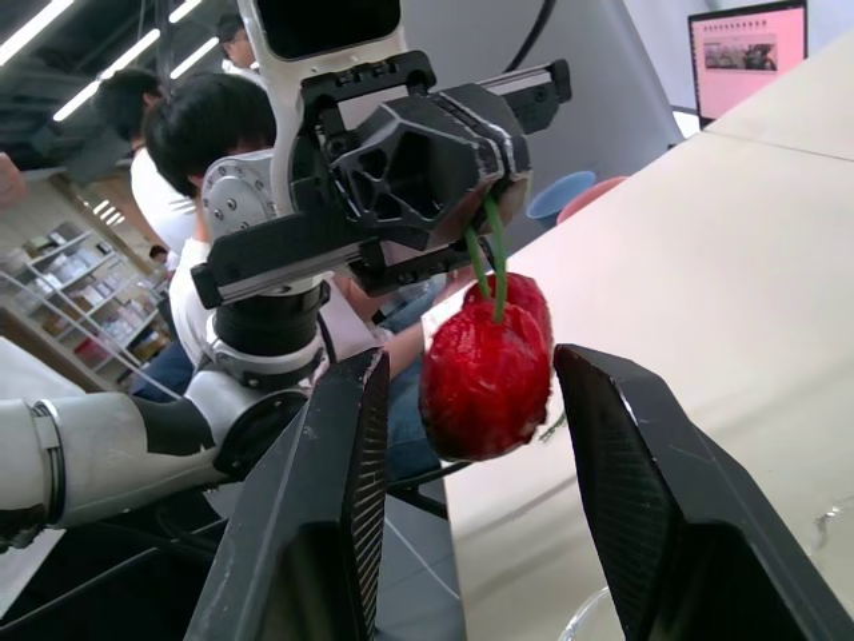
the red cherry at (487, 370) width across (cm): 2
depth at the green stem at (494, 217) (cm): 8
